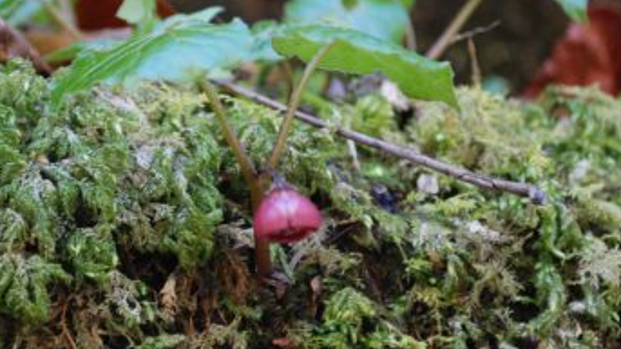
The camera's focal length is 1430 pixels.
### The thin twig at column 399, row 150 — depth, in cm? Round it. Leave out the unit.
27

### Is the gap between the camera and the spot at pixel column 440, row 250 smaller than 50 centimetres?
Yes

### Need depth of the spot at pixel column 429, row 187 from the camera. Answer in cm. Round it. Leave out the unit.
28

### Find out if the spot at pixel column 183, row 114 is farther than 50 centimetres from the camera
No

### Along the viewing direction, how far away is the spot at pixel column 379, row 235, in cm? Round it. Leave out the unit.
27

